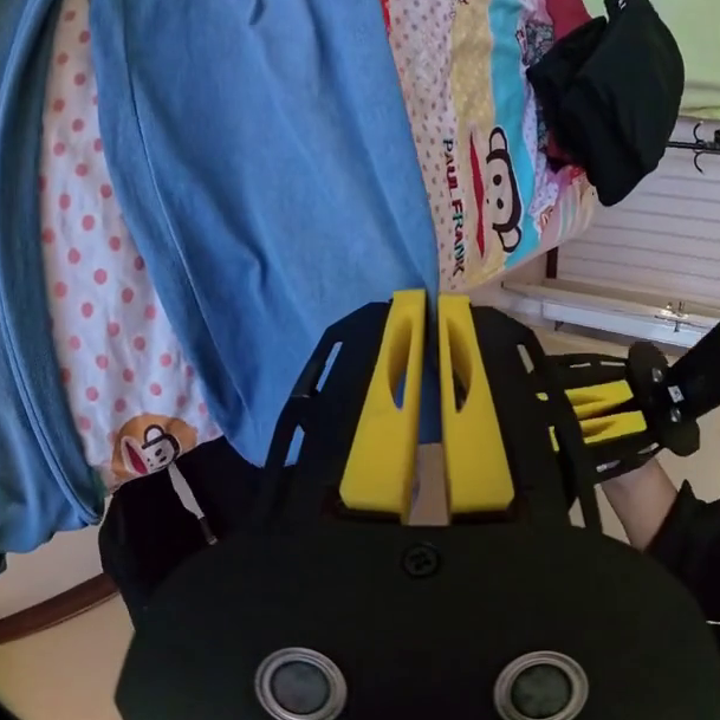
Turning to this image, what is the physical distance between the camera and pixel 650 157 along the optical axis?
12.40 inches

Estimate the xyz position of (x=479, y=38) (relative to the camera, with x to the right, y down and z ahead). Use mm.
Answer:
(135, -423, 284)

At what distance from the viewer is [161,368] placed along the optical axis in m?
0.19

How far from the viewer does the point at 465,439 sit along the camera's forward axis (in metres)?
0.07

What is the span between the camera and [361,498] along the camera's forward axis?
0.07m

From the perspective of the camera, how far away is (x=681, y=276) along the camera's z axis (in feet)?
4.51

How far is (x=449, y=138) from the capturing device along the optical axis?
12.12 inches

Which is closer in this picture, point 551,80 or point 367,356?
point 367,356

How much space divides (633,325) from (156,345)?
1.89 meters

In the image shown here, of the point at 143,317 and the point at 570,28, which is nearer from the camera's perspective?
the point at 143,317

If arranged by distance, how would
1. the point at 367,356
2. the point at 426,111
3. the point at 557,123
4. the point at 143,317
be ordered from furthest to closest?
the point at 557,123 → the point at 426,111 → the point at 143,317 → the point at 367,356

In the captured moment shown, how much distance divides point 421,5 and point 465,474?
424mm

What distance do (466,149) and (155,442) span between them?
425mm

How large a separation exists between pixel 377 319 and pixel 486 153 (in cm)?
40.4

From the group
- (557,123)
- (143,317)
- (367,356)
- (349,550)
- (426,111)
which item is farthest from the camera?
(557,123)

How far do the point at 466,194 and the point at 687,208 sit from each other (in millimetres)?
2025

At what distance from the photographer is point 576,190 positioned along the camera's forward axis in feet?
1.83

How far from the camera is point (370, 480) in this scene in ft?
0.23

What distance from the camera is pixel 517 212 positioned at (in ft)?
1.44

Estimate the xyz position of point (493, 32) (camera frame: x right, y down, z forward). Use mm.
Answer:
(165, -464, 294)

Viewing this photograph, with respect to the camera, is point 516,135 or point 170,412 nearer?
point 170,412

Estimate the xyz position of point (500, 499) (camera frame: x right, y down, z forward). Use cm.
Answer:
(2.7, 3.0, 6.2)

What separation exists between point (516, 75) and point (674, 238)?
1.92 meters
